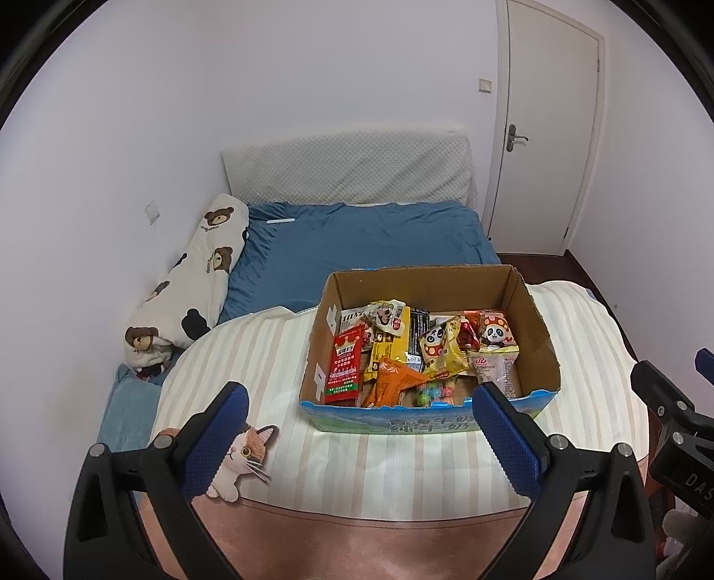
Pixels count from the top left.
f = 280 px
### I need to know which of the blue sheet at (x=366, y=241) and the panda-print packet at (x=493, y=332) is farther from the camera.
That would be the blue sheet.

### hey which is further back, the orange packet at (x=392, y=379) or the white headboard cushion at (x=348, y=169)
The more distant is the white headboard cushion.

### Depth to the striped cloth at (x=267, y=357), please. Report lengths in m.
The striped cloth at (x=267, y=357) sits about 0.43 meters away.

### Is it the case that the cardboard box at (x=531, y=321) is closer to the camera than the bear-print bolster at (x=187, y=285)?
Yes.

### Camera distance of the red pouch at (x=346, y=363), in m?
0.39 meters, roughly.

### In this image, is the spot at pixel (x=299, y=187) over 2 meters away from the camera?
No.

